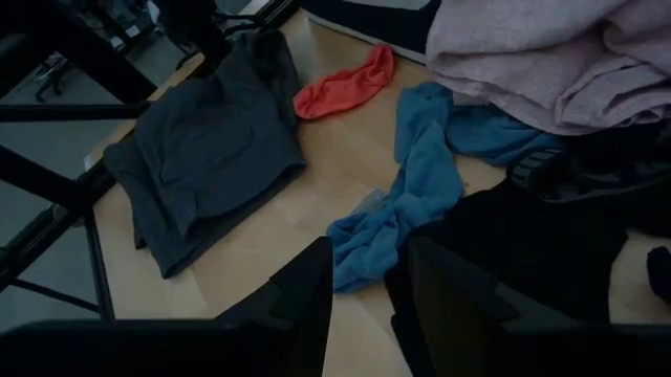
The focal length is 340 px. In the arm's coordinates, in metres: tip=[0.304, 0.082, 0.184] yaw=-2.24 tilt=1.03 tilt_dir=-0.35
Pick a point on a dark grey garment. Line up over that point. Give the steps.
Dark grey garment: at (208, 158)
Going straight down, the gripper lands at: (472, 342)
Offset right in the image: about -0.285 m
Offset up in the image: about 0.245 m
Image right, in the arm's axes = (cos(yaw), sin(yaw)) = (cos(-2.24), sin(-2.24)) = (-0.620, -0.784)
Image up, in the arm's axes = (-sin(yaw), cos(yaw)) = (0.784, -0.620)
Move = offset right * image right + offset up * image up = -0.285 * (-0.620, -0.784) + 0.245 * (0.784, -0.620) = (0.369, 0.072) m
Target = tip + move = (0.304, 0.082) + (0.369, 0.072) = (0.673, 0.154) m
Length of the move = sqrt(0.369^2 + 0.072^2) = 0.376 m
Lined up already (within 0.02 m)? 0.376 >= 0.02, so no
